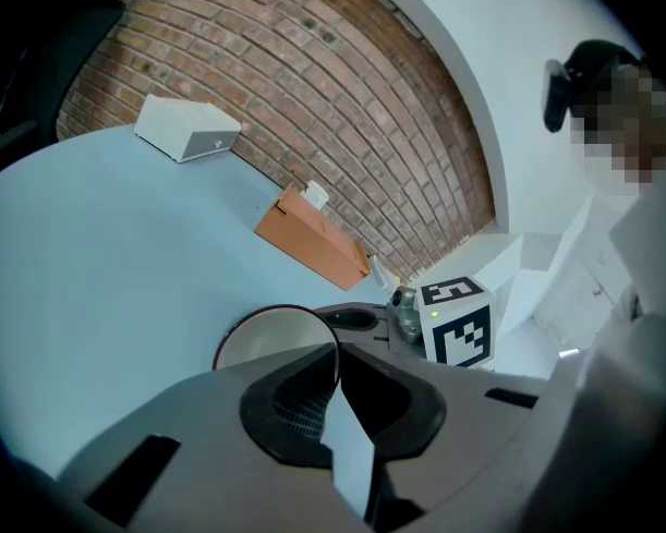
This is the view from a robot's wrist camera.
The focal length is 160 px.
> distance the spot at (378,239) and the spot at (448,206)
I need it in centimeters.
Close to 34.8 cm.
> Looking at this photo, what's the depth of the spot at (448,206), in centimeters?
Its depth is about 60.7 cm.
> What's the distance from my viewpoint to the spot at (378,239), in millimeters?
Roughly 680 mm from the viewpoint.
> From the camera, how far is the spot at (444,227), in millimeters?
Around 680 mm.
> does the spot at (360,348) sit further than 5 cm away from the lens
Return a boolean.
True
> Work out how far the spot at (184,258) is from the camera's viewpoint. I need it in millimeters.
149 mm, roughly.
